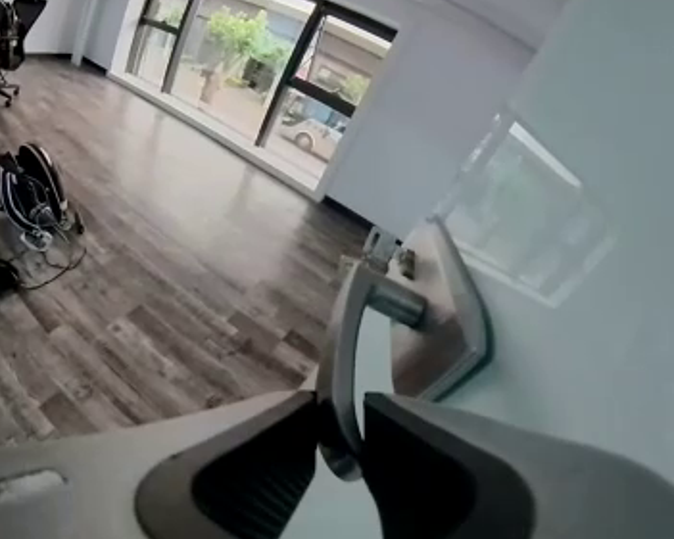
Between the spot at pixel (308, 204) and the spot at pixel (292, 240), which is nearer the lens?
the spot at pixel (292, 240)
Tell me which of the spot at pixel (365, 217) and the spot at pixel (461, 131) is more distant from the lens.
the spot at pixel (365, 217)
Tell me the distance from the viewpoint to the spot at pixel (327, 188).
roughly 2.85 metres
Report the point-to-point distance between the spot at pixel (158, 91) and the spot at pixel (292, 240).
roughly 2.98 metres
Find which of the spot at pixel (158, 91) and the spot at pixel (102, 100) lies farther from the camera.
the spot at pixel (158, 91)
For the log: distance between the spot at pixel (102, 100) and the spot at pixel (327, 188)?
roughly 2.78 metres
